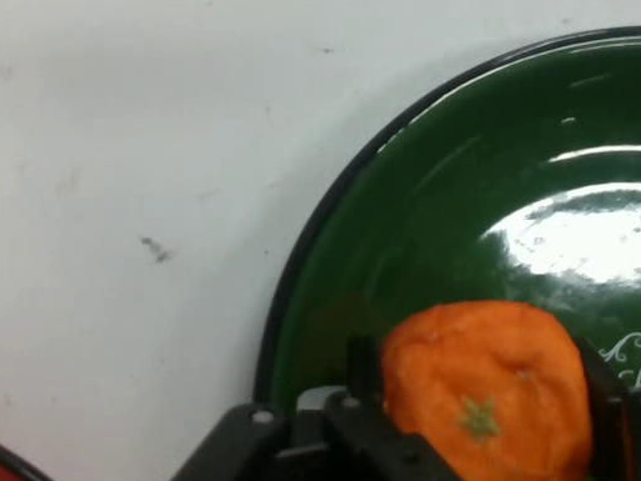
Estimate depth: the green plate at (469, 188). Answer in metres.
0.225 metres
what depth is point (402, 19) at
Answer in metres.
0.251 metres
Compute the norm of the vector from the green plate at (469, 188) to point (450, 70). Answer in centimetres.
4.5 centimetres
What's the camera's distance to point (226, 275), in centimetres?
23.0 centimetres
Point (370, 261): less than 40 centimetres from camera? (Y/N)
Y
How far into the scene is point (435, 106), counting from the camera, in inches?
8.4 inches
